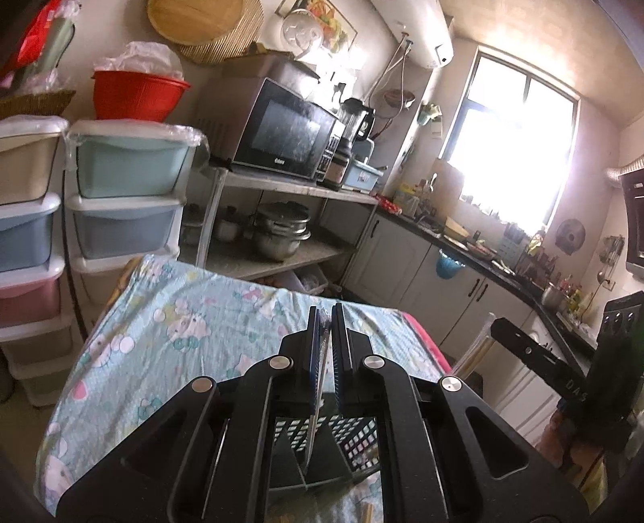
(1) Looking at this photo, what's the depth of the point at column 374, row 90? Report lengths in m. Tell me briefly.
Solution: Close to 1.427 metres.
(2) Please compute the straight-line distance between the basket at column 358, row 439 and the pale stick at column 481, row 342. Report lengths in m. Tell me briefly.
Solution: Around 0.185 metres.
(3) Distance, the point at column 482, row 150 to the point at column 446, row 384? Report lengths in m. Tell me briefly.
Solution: About 2.276 metres apart.
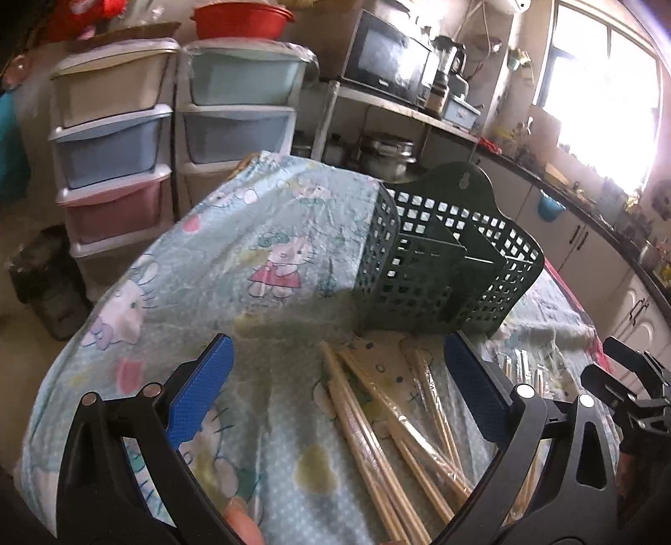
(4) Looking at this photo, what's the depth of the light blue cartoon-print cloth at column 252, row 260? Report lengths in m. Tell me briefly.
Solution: Close to 0.273 metres.
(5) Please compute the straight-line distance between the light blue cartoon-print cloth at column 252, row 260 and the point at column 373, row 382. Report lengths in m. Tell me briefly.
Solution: Around 0.177 metres.
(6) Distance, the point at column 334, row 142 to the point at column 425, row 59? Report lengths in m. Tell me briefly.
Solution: About 0.531 metres apart.
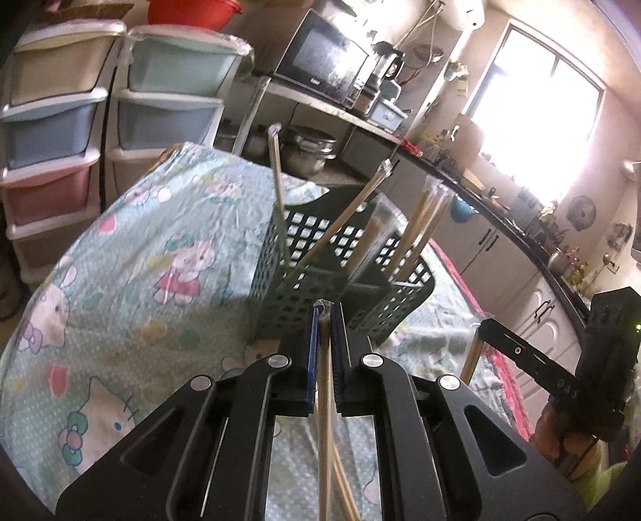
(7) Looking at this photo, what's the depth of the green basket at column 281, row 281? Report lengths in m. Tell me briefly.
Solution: Close to 0.187 metres.
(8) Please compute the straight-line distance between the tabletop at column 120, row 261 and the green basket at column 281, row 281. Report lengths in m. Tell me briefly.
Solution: Around 0.200 metres.
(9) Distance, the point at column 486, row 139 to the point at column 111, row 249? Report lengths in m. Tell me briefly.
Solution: About 2.328 metres apart.
